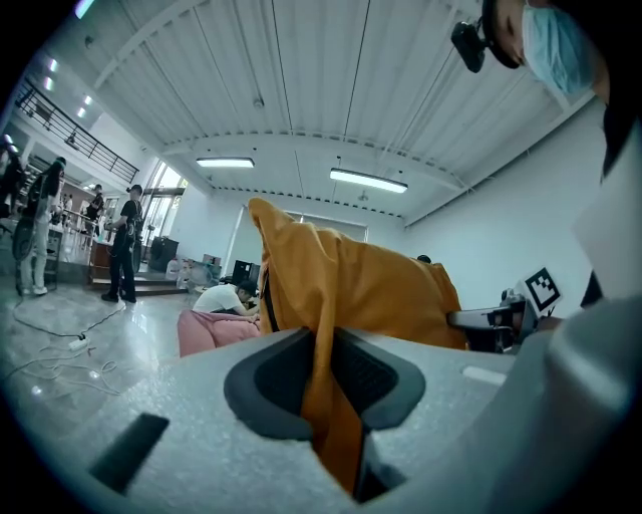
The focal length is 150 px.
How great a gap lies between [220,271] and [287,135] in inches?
135.90

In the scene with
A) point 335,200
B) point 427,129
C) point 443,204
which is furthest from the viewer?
point 335,200

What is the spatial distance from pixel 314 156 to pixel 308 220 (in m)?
1.896

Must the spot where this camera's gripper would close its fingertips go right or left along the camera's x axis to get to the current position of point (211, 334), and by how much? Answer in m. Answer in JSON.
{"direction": "left", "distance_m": 0.403}

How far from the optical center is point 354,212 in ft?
12.886

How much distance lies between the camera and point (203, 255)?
366.8cm

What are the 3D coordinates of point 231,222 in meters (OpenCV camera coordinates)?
(-2.510, -0.873, 3.836)

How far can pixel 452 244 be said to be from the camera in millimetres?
2227

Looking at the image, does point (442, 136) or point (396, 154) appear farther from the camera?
point (396, 154)

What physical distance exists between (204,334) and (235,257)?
3945 mm

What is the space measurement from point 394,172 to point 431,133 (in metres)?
0.922

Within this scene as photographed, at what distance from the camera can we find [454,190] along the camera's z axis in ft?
6.668

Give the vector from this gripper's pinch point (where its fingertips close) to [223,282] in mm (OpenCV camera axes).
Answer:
(-2260, 616, 3000)

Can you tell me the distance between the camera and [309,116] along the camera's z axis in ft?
5.060

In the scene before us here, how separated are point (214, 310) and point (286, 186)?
3.006 m

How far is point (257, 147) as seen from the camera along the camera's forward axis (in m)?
1.989

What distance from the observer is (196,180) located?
307.0 cm

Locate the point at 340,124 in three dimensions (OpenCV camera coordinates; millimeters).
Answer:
(250, -1660, 1603)

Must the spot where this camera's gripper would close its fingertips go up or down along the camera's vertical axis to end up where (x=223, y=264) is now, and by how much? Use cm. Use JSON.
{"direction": "down", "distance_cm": 24.5}

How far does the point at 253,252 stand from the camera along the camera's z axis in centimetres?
386.5

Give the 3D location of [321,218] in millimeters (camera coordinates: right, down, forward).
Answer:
(10, -941, 3976)

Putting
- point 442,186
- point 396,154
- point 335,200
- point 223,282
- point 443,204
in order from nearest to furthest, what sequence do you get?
point 396,154 → point 442,186 → point 443,204 → point 223,282 → point 335,200

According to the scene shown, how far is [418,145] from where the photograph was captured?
1.588 meters

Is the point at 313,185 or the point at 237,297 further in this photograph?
the point at 313,185

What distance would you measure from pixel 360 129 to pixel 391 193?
64.69 inches

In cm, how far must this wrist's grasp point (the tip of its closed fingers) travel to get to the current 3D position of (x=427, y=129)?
236.7
